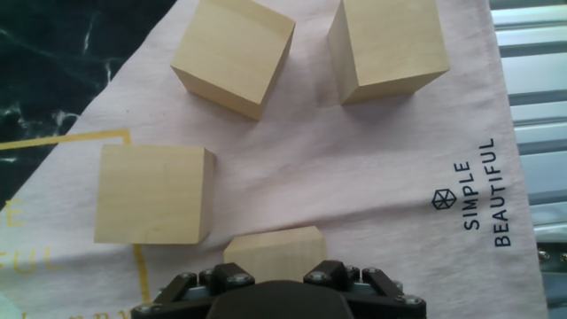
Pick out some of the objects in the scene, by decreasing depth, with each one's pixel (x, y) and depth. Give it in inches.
- wooden block: [379, 48]; 10.1 in
- wooden block: [232, 54]; 9.8 in
- wooden block: [289, 254]; 9.6 in
- wooden block: [147, 194]; 9.4 in

